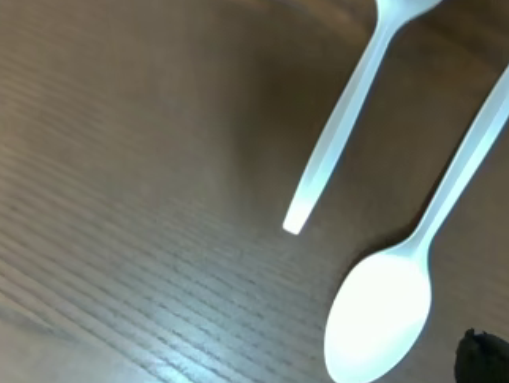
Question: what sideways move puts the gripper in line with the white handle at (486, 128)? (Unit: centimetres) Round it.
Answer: 12 to the right

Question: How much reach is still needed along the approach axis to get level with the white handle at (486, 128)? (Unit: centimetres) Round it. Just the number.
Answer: 14

